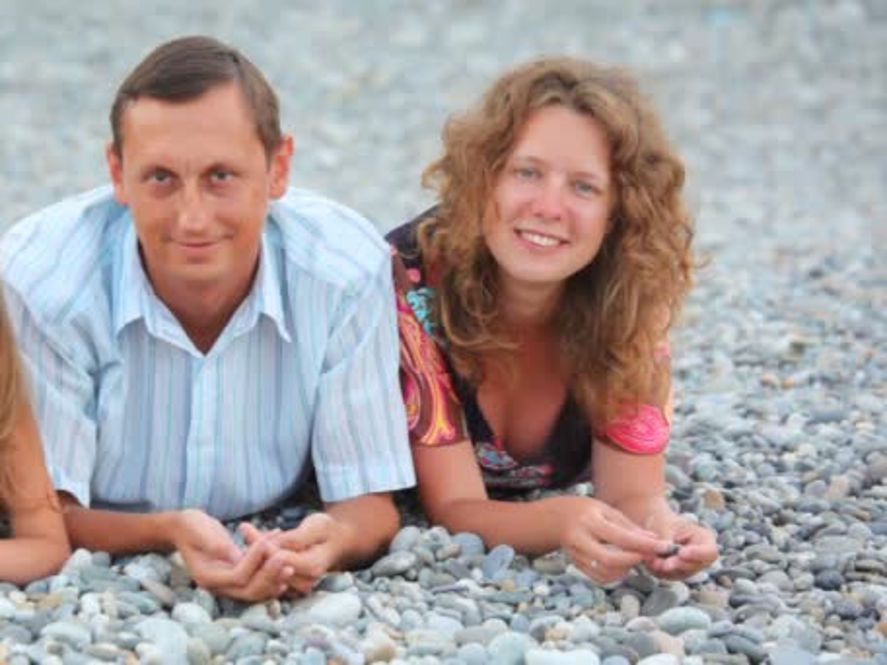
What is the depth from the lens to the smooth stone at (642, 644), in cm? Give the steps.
Edge pixels: (632, 633), (653, 654)
Real size across the line of sight ≈ 6.4 cm
Size in the image = √((653 − 632)² + (654 − 633)²) = 30 px
Focal length ≈ 2960 px
Depth = focal length × real size / size in the image = 2960 × 6.4 / 30 = 631.5 cm
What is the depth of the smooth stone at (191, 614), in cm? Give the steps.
Edge pixels: (171, 614), (210, 614)
Real size across the line of sight ≈ 8.5 cm
Size in the image = 210 − 171 = 39 px
Depth = focal length × real size / size in the image = 2960 × 8.5 / 39 = 645.1 cm
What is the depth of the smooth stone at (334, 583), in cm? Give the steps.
Edge pixels: (318, 586), (354, 581)
Real size across the line of sight ≈ 8.6 cm
Size in the image = √((354 − 318)² + (586 − 581)²) = 36 px
Depth = focal length × real size / size in the image = 2960 × 8.6 / 36 = 707.1 cm
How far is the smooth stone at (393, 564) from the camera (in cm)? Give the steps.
Edge pixels: (370, 569), (417, 559)
Real size across the line of sight ≈ 12.0 cm
Size in the image = √((417 − 370)² + (569 − 559)²) = 48 px
Depth = focal length × real size / size in the image = 2960 × 12.0 / 48 = 740.0 cm
